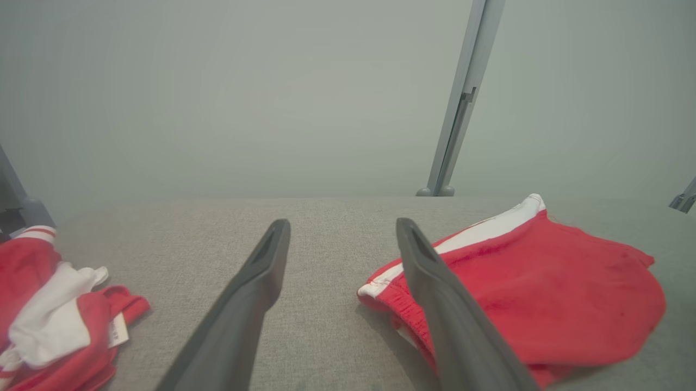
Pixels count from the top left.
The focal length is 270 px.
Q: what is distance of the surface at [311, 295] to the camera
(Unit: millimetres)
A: About 232 mm.
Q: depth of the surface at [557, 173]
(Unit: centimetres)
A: About 79 cm.
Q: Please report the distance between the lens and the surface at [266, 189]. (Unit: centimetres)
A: About 67 cm.
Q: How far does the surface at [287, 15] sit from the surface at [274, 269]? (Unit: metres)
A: About 0.57 m.
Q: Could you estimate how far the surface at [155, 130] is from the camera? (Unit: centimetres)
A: About 55 cm.
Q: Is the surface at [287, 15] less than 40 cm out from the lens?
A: No.
